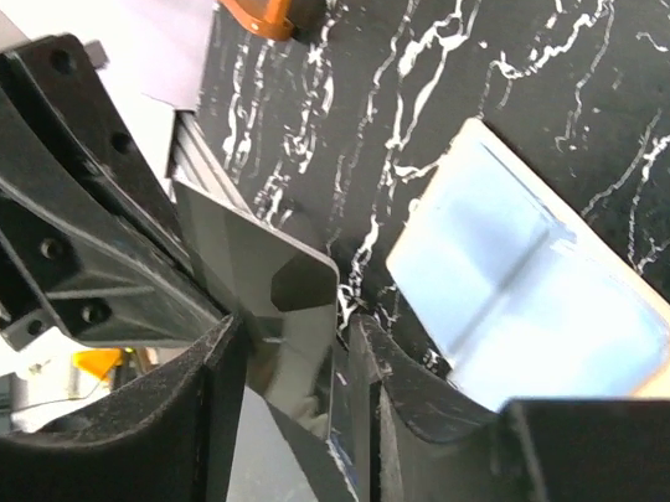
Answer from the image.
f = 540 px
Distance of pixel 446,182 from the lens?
28.1 centimeters
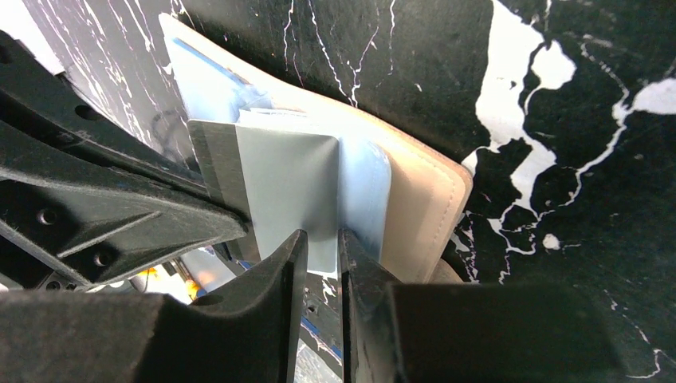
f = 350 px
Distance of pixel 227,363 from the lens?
5.5 centimeters
